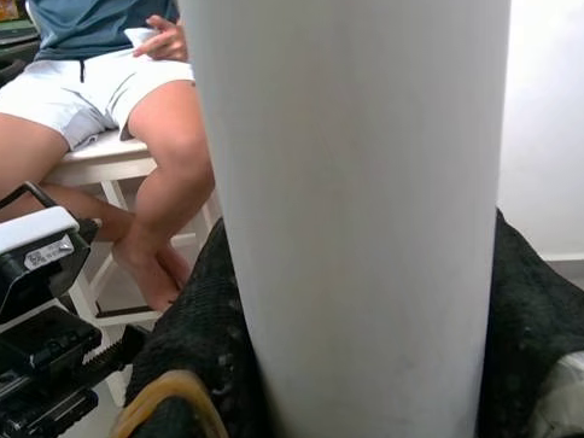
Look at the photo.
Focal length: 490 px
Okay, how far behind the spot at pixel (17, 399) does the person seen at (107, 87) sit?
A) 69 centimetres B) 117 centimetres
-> A
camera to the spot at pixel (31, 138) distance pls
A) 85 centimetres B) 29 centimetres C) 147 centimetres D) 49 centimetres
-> A
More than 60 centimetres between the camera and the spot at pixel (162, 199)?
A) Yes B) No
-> A
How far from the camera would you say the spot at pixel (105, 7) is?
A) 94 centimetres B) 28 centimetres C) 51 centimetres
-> A
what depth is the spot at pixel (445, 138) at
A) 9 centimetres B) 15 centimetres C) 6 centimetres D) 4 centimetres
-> C
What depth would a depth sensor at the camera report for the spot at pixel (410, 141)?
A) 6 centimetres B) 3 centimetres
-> A
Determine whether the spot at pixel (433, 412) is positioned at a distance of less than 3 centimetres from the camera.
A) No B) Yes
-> A
